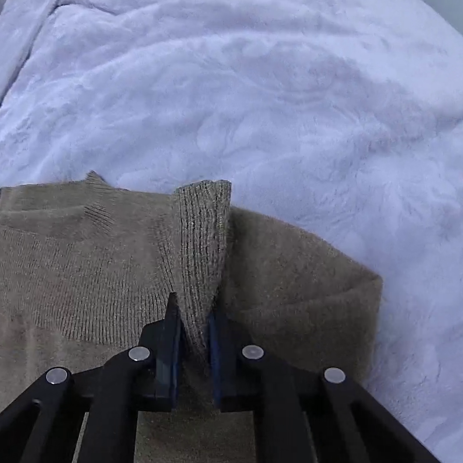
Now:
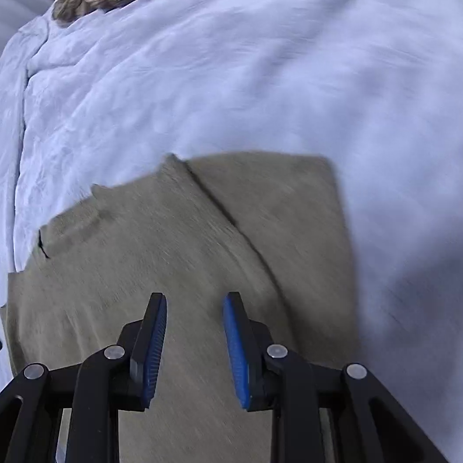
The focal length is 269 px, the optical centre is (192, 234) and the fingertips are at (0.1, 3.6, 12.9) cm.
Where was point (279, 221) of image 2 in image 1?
[307, 321]
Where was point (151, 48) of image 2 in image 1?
[233, 44]
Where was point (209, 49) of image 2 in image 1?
[306, 88]
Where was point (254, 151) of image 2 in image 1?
[314, 236]
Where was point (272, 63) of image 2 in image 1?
[369, 148]
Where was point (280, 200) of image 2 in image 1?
[317, 301]
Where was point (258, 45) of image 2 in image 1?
[362, 119]
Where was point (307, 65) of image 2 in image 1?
[399, 170]
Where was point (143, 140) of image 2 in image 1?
[178, 148]
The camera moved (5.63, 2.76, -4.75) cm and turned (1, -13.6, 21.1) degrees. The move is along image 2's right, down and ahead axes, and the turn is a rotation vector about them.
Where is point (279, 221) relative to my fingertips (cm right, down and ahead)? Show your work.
Match in image 1: (307, 321)
Lens distortion: too large to triangulate
Depth by eye ≈ 15.5 cm
Right of the camera ≈ 5.2 cm
Down from the camera ≈ -0.8 cm
Offset = (right, down, depth) - fingertips = (5.2, -0.8, 15.5) - (0.1, 3.6, 12.9) = (5.1, -4.4, 2.6) cm
Would closing now pinch that exact spot? no
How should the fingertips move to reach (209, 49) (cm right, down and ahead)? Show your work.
Match in image 1: (306, 88)
Lens distortion: noticeable, but triangulation still works here
Without the rotation = (306, 88) rotated by (-1, 13.6, -21.1) degrees = (318, 31)
Disparity in x = 318 - 209 = 109 px
Pixels from centre = 318 - 192 = 126 px
Depth = (focal length × move right - pixels from centre × move ahead) / disparity = (269 × 5.63 - 126 × (-4.75)) / 109 = (1514.47 - (-598.5)) / 109 = 2112.97 / 109 = 19.4 cm
Right of the camera ≈ 1.5 cm
Down from the camera ≈ -16.1 cm
Offset = (right, down, depth) - fingertips = (1.5, -16.1, 19.4) - (0.1, 3.6, 12.9) = (1.4, -19.7, 6.5) cm
Would closing now pinch that exact spot? no
